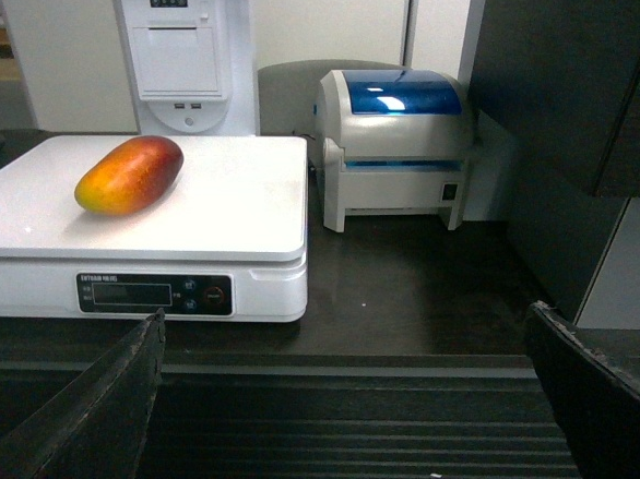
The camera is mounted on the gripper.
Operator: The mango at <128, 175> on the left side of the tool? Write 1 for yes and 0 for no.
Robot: 1
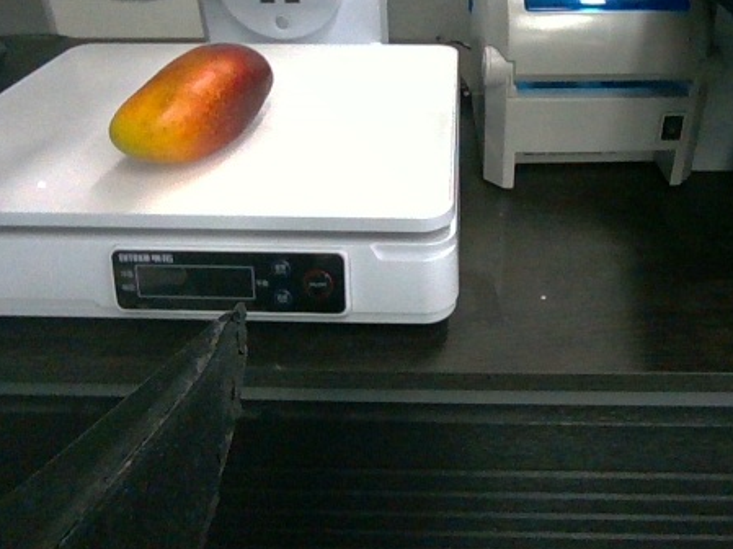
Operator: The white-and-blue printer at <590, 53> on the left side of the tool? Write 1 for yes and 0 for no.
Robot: 0
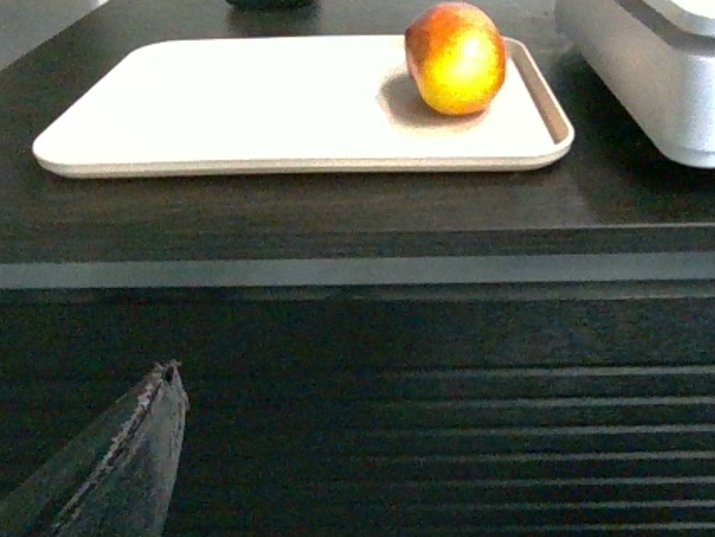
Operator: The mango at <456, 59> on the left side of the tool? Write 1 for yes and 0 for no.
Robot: 0
